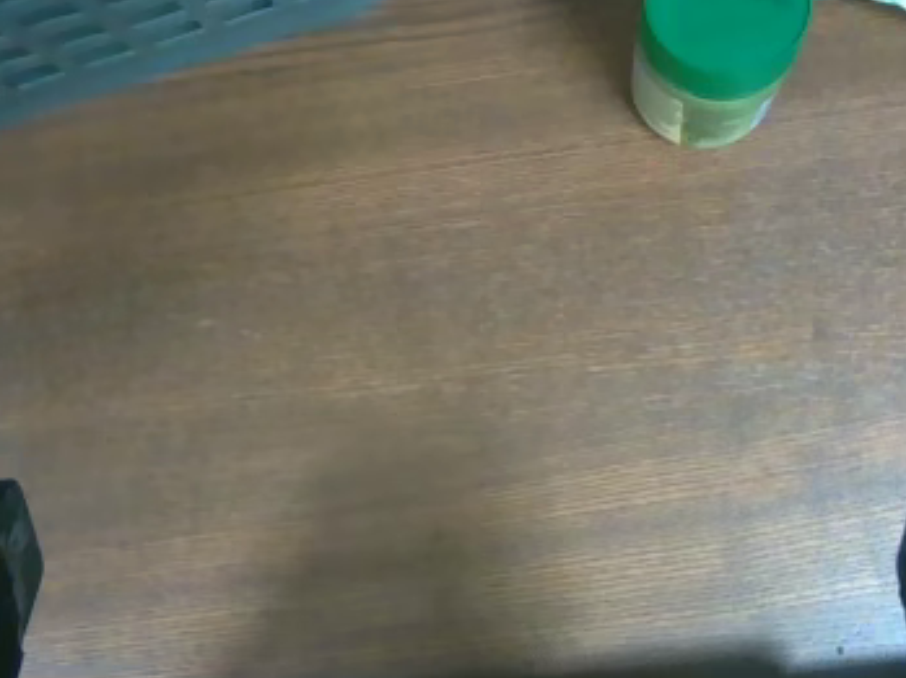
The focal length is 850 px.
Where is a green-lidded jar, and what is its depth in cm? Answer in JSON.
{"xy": [725, 9], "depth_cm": 33.7}
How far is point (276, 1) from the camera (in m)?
0.42
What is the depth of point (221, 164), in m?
0.44
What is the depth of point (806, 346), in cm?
37.6
